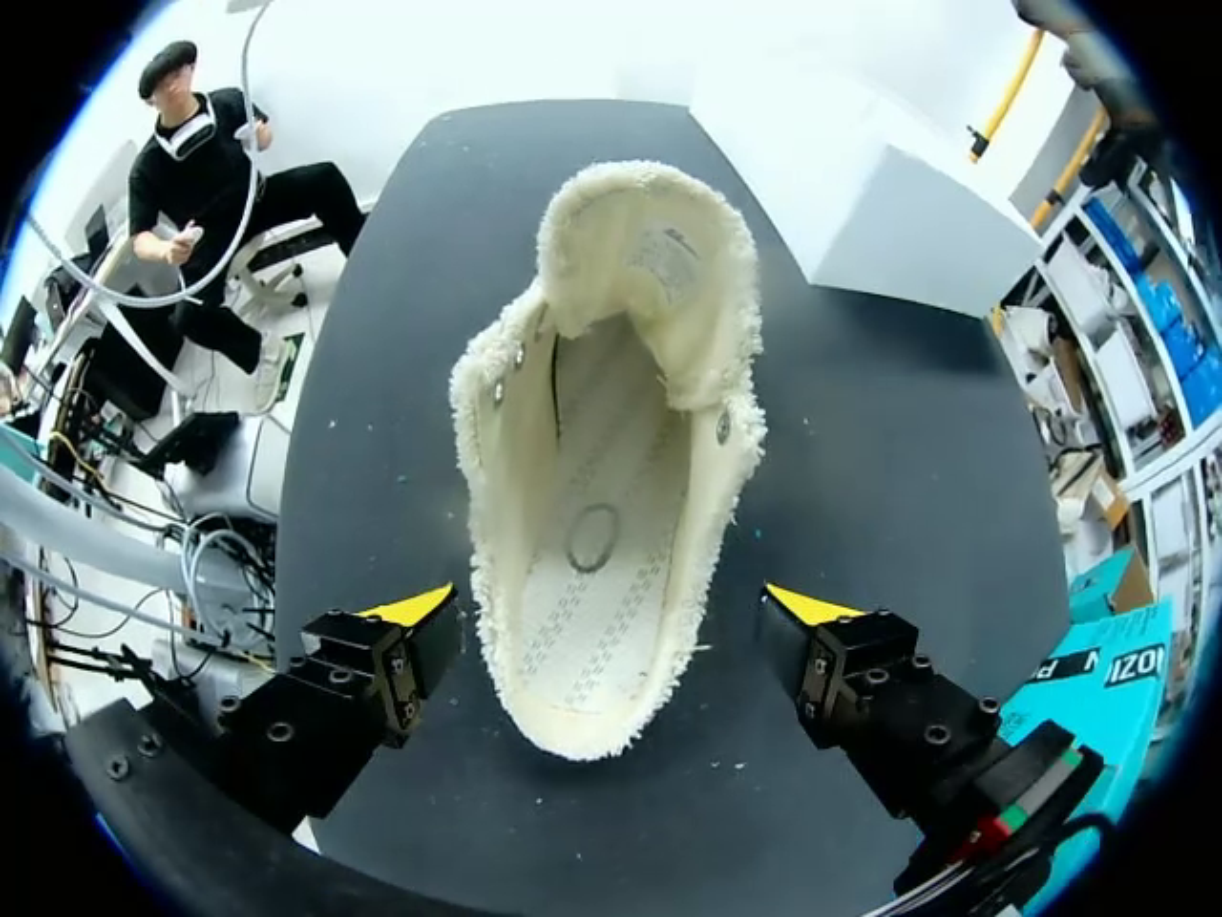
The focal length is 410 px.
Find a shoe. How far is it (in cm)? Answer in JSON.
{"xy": [602, 476], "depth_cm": 19.2}
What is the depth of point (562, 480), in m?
0.189
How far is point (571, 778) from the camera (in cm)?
14.3
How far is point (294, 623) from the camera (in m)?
0.154
